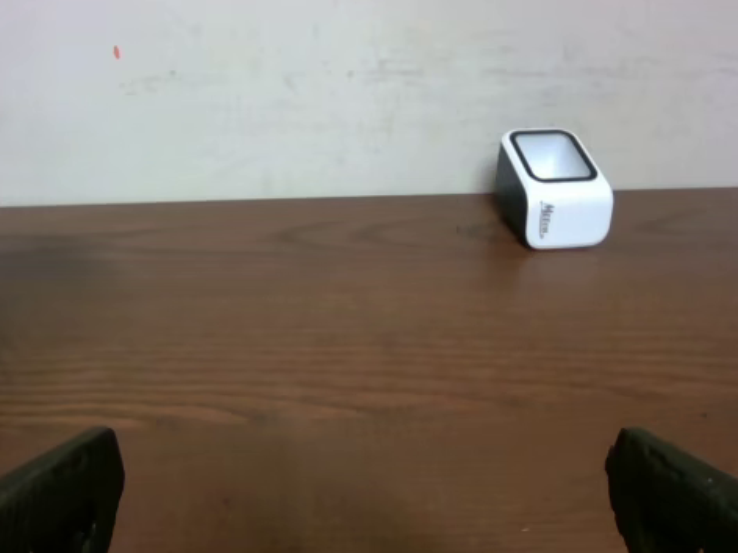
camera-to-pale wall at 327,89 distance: 53.7 centimetres
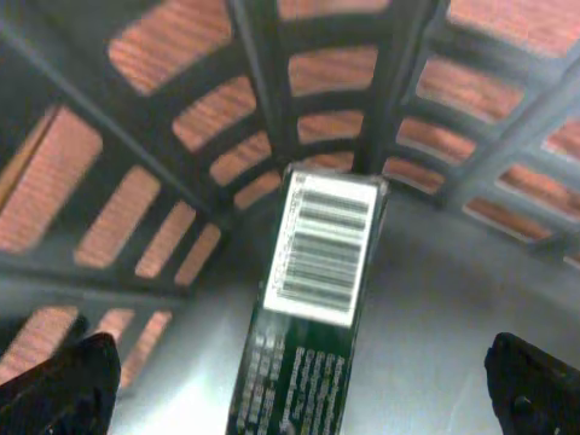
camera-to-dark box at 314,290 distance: 8.1 centimetres
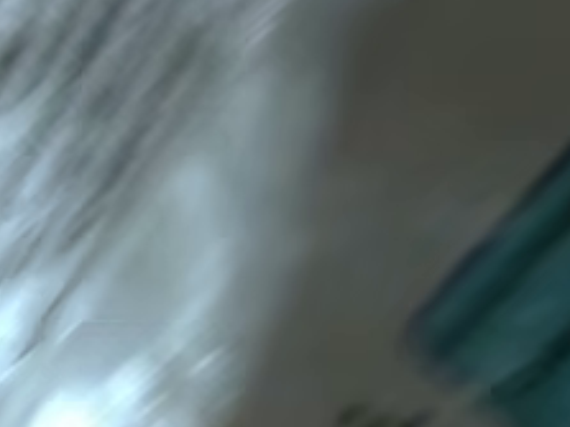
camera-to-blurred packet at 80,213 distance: 14.1 centimetres
